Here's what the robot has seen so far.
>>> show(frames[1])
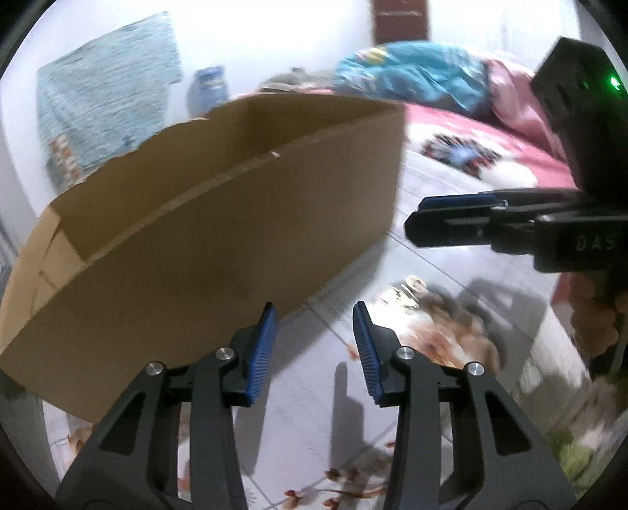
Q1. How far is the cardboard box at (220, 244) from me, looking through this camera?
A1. 9.1 cm

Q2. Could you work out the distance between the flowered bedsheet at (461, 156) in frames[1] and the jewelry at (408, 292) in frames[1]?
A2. 24.0 cm

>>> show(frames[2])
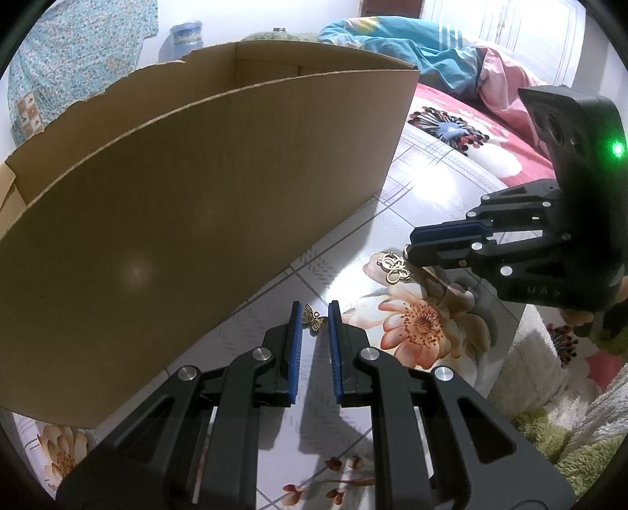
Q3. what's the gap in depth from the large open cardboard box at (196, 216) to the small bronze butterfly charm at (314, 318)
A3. 6.6 cm

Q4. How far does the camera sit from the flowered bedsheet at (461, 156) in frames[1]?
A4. 27.7 cm

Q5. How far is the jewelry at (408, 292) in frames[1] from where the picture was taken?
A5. 16.7 cm

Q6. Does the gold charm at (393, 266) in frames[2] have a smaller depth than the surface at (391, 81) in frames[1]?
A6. yes

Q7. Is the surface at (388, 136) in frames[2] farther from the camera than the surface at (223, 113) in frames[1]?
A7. no

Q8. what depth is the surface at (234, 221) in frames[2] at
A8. 8.3 cm

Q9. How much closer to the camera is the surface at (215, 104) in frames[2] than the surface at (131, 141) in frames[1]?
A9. 131.9 cm

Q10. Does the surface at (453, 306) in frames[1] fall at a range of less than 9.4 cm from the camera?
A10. no

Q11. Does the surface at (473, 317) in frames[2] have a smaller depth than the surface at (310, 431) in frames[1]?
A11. no

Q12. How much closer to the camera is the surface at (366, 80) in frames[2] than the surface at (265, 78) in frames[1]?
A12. 168.7 cm

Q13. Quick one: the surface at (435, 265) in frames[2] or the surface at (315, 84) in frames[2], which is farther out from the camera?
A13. the surface at (435, 265) in frames[2]

